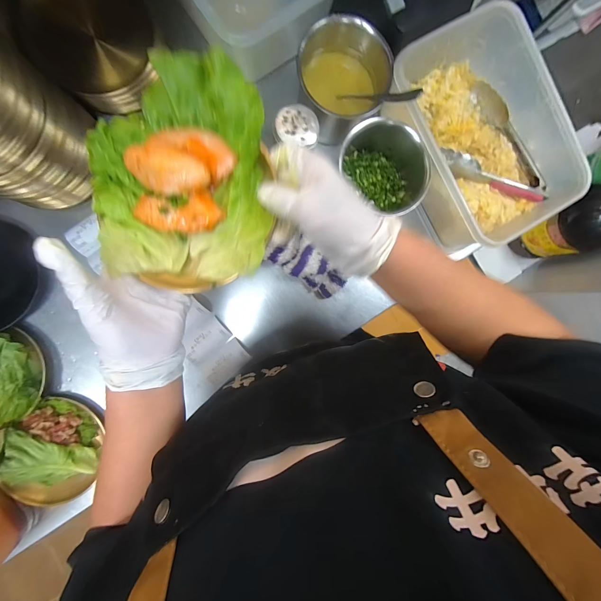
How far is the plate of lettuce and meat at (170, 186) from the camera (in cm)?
25.0
